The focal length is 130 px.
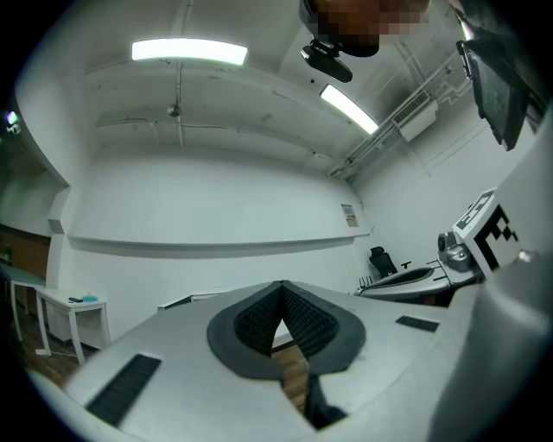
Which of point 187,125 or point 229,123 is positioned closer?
point 187,125

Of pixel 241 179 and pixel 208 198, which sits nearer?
pixel 208 198

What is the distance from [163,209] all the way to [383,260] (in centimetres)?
354.9

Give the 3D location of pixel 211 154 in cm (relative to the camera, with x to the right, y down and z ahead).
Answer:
(-99.2, -100.8, 170.4)

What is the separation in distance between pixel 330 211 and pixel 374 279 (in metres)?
1.727

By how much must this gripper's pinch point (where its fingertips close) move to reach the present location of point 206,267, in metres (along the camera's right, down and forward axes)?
(-0.793, 0.459, 1.193)

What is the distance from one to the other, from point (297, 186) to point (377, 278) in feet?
8.300

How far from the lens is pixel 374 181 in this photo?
2.503 metres

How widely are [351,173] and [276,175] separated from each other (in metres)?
1.991

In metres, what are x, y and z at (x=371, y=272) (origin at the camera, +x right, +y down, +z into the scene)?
(1.916, 1.053, 2.241)

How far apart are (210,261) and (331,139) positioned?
2.740m

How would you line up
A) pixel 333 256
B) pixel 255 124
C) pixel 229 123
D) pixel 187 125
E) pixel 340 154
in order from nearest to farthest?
pixel 187 125 < pixel 229 123 < pixel 255 124 < pixel 333 256 < pixel 340 154

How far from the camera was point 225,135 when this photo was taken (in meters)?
1.638

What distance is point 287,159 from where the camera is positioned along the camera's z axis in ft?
7.409

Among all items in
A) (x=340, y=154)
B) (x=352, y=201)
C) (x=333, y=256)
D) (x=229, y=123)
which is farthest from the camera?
(x=352, y=201)

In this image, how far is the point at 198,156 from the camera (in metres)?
1.603

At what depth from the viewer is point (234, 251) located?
4.909 feet

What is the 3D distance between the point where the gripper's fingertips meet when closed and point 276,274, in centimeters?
161.5

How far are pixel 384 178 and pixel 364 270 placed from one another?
199.8 cm

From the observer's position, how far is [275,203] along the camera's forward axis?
1.828 m

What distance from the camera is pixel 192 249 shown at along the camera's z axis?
4.268 feet

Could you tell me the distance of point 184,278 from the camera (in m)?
1.157

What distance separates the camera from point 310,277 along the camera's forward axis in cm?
177.0

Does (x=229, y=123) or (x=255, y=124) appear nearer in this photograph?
(x=229, y=123)

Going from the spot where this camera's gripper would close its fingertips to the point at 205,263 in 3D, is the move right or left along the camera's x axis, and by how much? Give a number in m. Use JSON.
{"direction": "left", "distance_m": 0.815}

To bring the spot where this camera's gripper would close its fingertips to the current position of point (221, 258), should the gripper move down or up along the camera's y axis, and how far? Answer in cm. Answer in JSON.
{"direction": "down", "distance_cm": 37.9}

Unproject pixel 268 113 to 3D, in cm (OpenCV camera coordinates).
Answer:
(-13.5, -156.9, 157.6)
